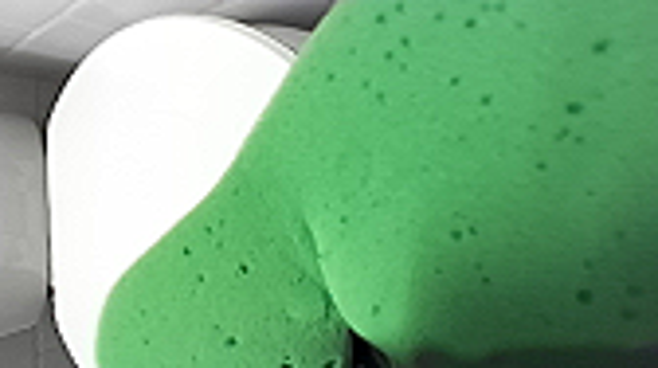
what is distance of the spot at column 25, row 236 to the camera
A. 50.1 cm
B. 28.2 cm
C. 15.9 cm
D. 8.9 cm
A.
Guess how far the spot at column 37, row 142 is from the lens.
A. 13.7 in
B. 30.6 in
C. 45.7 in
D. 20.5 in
D.
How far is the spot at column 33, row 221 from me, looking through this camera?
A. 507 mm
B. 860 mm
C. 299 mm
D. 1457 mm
A.
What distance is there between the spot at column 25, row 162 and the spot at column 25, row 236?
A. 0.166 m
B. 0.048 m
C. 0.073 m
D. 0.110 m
D.
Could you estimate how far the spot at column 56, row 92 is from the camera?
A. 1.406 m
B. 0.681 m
B.
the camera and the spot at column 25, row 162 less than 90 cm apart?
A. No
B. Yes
B.
